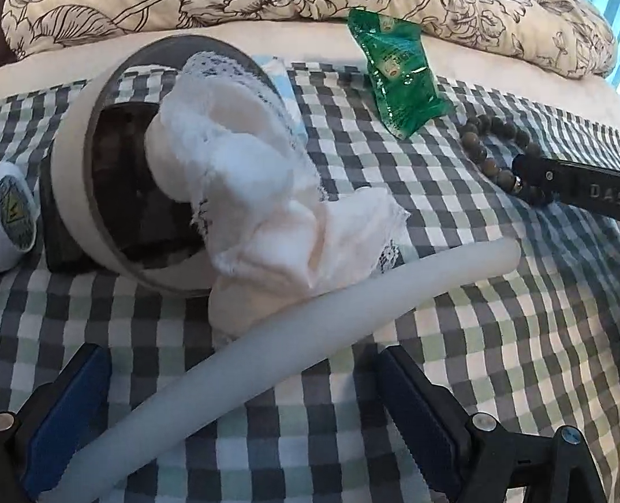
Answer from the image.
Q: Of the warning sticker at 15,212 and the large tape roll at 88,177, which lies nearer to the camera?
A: the large tape roll
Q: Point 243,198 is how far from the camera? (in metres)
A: about 0.078 m
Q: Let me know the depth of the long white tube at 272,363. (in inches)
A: about 3.6 in
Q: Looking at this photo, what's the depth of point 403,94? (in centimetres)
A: about 19.8 cm
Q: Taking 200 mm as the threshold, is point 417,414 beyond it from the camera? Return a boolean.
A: false
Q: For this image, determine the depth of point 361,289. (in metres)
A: about 0.104 m
